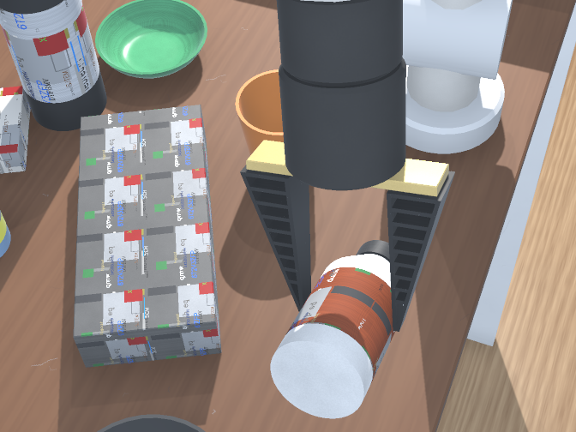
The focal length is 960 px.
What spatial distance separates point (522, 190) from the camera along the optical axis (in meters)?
1.373

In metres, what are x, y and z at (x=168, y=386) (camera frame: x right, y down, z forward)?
(-0.096, 0.136, 0.771)

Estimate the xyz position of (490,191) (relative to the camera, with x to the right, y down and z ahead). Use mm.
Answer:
(183, -22, 878)

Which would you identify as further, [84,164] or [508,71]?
[508,71]

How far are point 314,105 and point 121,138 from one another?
44.5 cm

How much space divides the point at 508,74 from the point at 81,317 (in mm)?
490

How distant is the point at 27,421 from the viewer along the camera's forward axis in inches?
29.78

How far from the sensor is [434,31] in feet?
2.662

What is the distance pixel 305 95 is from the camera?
17.80 inches

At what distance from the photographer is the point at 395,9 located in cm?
43.9

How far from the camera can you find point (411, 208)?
0.485 metres

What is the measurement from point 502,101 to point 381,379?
0.298 metres

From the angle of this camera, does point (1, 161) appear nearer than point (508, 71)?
Yes

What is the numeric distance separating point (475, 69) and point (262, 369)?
0.311m

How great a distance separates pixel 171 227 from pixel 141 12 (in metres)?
0.314

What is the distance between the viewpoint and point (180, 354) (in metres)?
0.781

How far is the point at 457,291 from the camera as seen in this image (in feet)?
2.675

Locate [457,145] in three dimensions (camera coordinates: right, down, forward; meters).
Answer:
(0.156, -0.065, 0.894)

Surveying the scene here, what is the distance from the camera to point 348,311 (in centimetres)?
51.7

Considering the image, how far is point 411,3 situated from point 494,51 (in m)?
0.079
